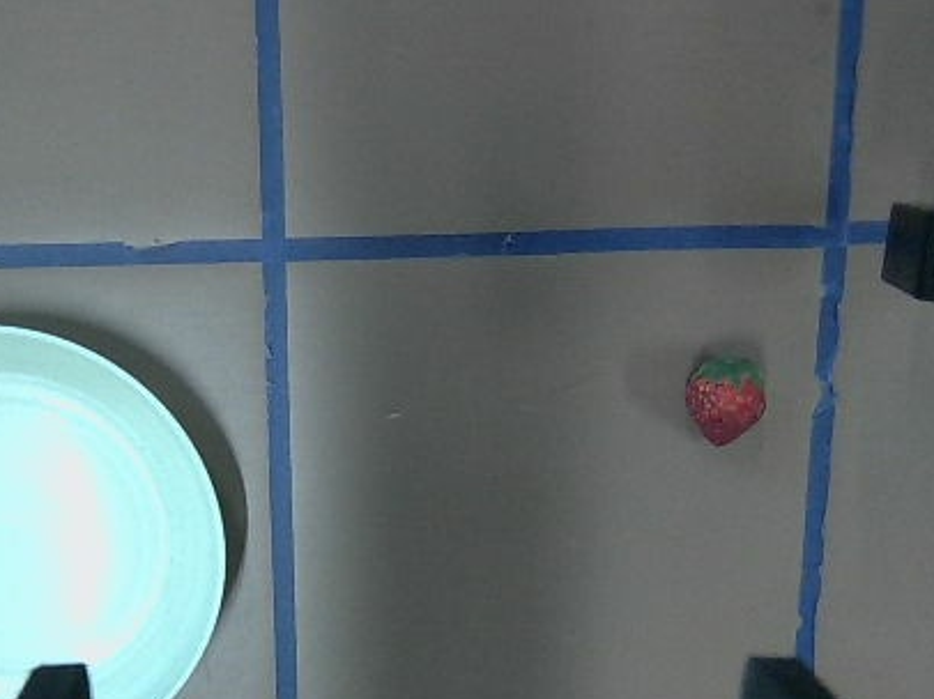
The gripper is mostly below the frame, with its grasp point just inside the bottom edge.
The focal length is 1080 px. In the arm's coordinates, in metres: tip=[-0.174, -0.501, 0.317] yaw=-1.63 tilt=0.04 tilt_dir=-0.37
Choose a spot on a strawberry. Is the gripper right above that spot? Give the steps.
Strawberry: at (728, 389)
Going straight down, the gripper lands at: (370, 401)
Gap right in the image ~ 0.146 m
Gap up in the image ~ 0.008 m
Image right, in the arm's axes = (cos(yaw), sin(yaw)) = (cos(-1.63), sin(-1.63)) = (-0.059, -0.998)
Image up, in the arm's axes = (-sin(yaw), cos(yaw)) = (0.998, -0.059)
Move = gap right * image right + gap up * image up = 0.146 * (-0.059, -0.998) + 0.008 * (0.998, -0.059) = (-0.001, -0.146) m
Target = tip + move = (-0.174, -0.501) + (-0.001, -0.146) = (-0.175, -0.647) m
Length of the move = sqrt((-0.001)**2 + (-0.146)**2) = 0.146 m
Lined up (within 0.02 m)? 0.146 >= 0.02, so no
